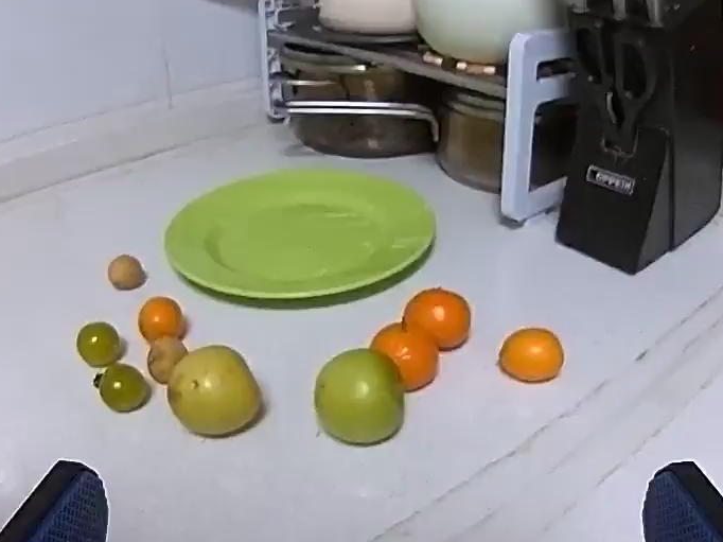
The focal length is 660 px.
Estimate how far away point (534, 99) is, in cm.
50.2
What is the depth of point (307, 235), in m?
0.548
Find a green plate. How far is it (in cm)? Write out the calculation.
Pixel: (304, 232)
Edge pixels: (165, 249), (434, 219)
Size in pixels = √((434 − 165)² + (249 − 219)²) = 271 px
Physical size ≈ 22.0 cm
Distance from the camera = focal length × physical size / size in pixels = 660 × 22.0 / 271 = 53.6 cm
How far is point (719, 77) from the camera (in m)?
0.469
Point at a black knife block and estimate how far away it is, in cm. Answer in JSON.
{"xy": [640, 185], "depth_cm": 46.6}
